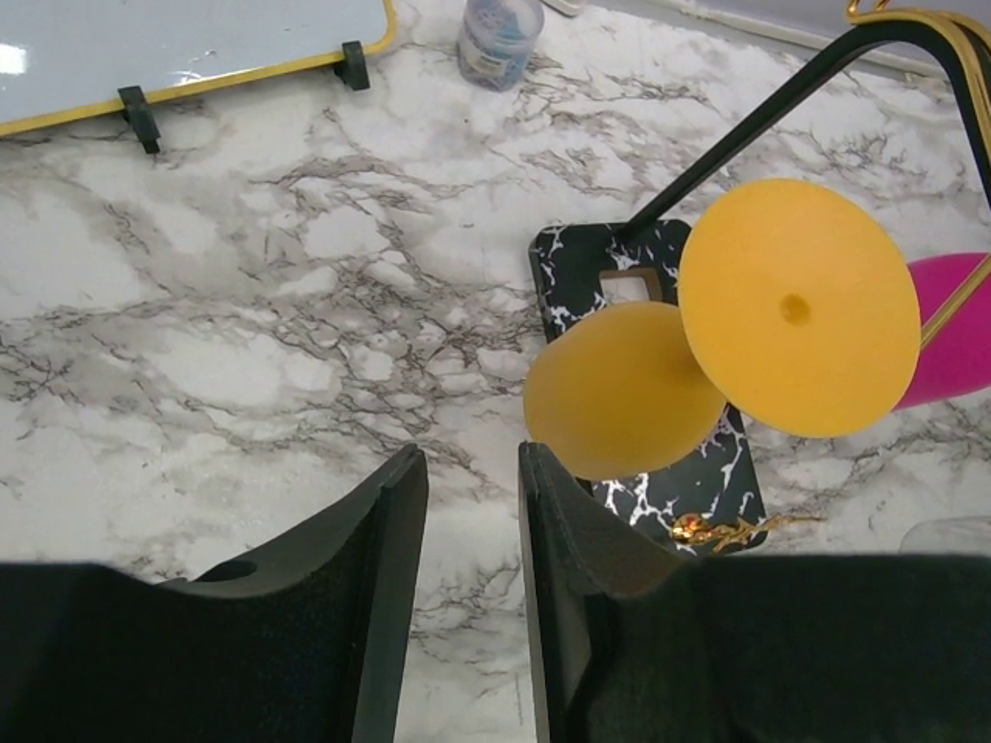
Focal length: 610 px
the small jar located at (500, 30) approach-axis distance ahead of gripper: 0.405 m.
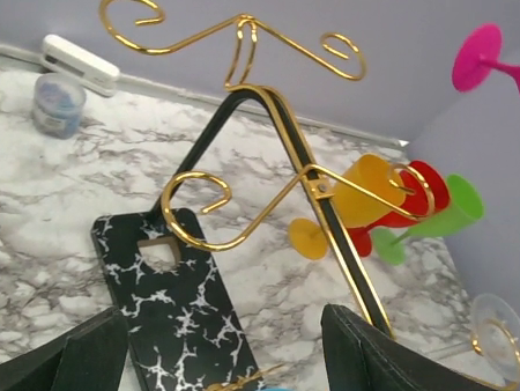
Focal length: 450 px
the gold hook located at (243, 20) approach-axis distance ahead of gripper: 0.303 m.
